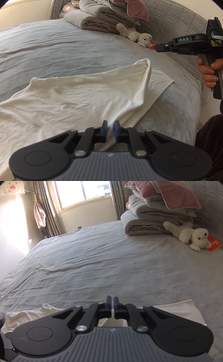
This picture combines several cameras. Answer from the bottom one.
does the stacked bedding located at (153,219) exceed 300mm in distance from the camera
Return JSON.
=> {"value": true}
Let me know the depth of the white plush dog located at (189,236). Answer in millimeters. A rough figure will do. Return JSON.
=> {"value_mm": 456}
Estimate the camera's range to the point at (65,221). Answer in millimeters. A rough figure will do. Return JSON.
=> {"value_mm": 2201}
